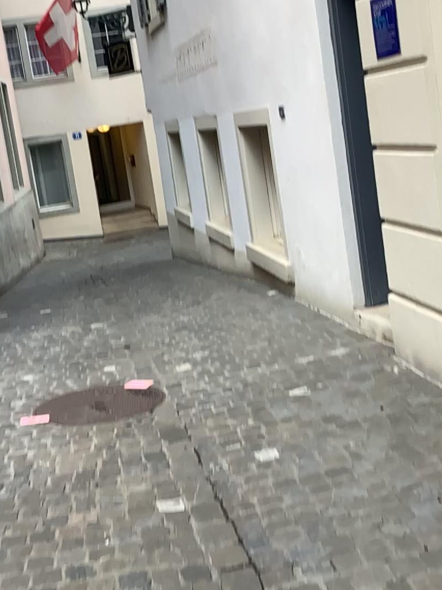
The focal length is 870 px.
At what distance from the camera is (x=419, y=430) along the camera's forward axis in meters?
3.64

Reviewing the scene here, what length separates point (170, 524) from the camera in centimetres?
316

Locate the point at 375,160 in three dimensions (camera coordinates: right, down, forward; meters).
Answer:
(0.77, -0.67, 4.37)

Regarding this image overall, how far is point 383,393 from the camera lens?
4.10 m

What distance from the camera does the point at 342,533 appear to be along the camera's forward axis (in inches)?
116

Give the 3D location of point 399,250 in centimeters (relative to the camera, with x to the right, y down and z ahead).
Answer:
(86, -22, 424)

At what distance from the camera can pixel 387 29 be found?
12.9ft

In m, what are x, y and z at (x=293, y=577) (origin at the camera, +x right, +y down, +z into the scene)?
(0.22, 0.85, 2.74)

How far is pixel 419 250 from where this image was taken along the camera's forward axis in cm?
401

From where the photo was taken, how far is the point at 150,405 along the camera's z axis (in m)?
4.53

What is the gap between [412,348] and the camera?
14.1 ft

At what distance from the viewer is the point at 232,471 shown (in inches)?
140
